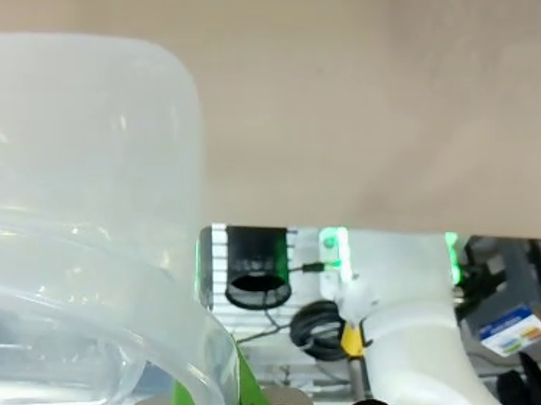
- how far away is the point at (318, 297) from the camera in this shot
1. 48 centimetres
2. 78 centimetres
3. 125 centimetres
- 2
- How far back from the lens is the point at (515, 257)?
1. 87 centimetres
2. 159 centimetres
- 2
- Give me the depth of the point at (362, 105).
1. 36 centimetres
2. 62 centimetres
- 1
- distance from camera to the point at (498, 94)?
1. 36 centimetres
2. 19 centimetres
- 1
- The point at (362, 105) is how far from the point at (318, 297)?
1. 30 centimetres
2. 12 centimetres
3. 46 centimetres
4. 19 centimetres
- 3
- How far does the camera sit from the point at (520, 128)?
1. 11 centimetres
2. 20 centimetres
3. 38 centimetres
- 3
